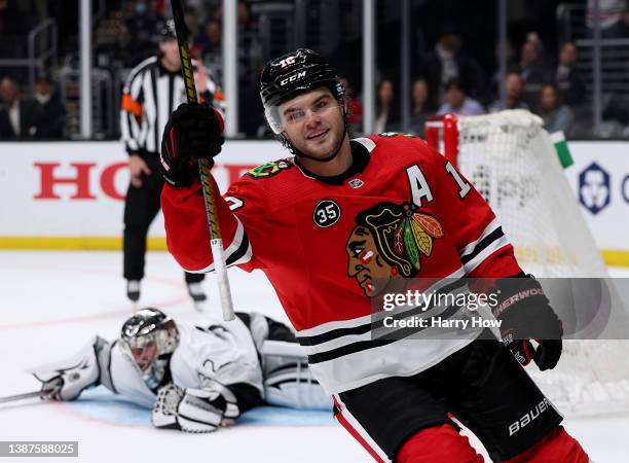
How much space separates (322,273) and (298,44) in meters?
11.1

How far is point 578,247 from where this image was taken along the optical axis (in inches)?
245

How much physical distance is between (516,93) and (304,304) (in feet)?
32.8

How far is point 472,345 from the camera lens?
11.2 feet

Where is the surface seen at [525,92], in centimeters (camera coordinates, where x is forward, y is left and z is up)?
(1348, -143, 94)

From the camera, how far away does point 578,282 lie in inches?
240

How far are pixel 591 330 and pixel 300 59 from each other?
2696mm

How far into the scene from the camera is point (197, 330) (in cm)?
593

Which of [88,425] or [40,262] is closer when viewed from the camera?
[88,425]

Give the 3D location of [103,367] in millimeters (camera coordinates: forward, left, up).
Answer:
(6175, 655, -422)

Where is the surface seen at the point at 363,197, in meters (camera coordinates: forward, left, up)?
(3.37, -0.08, 0.06)

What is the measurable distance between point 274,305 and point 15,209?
156 inches

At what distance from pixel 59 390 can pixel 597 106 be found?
7.62 metres

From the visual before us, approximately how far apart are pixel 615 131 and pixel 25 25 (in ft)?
14.9

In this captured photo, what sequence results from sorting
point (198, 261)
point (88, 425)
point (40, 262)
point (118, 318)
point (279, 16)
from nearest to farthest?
point (198, 261), point (88, 425), point (118, 318), point (40, 262), point (279, 16)

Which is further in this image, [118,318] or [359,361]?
[118,318]

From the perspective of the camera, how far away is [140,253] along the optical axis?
30.5 ft

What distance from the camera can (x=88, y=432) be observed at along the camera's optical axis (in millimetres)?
5799

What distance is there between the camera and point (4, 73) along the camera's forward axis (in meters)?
14.5

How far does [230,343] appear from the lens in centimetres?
583

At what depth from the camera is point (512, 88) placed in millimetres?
13265

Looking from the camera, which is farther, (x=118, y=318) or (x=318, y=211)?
(x=118, y=318)

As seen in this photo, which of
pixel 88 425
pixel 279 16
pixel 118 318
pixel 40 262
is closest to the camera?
pixel 88 425
